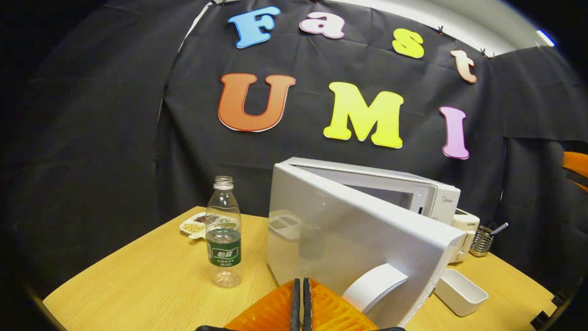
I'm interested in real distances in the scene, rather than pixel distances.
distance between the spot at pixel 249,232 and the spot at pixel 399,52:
1131 mm
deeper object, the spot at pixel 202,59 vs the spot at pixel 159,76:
The spot at pixel 202,59
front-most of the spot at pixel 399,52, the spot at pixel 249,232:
The spot at pixel 249,232
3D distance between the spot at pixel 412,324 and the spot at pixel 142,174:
957 mm
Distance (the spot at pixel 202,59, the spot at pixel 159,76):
219 mm
